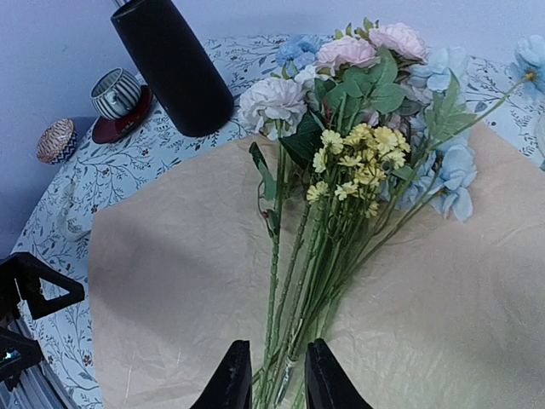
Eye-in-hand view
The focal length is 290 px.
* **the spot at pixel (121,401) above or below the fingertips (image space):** below
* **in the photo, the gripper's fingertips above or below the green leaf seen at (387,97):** below
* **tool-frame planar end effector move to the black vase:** left by 12.8 cm, up by 12.9 cm
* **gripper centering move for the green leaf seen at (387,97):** right by 11.1 cm, up by 7.1 cm
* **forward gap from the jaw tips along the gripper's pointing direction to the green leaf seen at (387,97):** 21.5 cm
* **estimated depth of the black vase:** 28.8 cm
